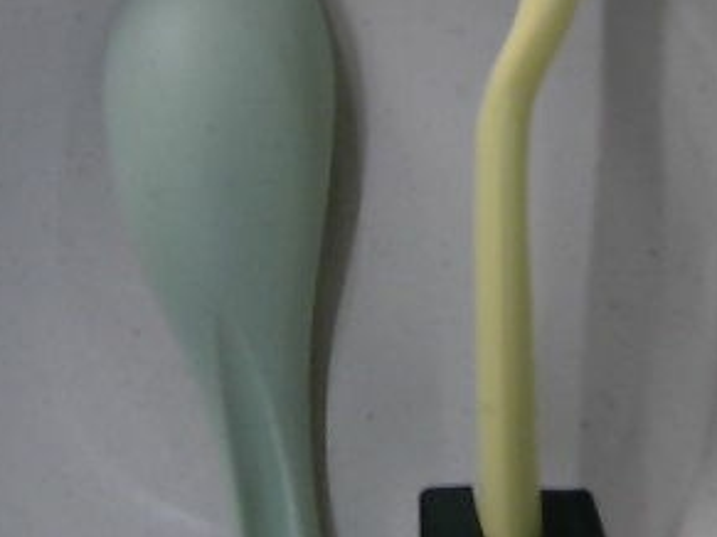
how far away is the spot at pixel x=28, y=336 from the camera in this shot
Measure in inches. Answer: 7.6 in.
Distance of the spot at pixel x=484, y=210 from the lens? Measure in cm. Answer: 15.7 cm.
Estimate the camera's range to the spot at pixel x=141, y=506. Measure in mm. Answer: 195 mm.
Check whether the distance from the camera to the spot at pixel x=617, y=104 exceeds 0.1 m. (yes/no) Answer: Yes.
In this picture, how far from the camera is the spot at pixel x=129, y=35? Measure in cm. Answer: 17.1 cm.
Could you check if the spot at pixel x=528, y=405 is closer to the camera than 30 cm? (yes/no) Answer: Yes.
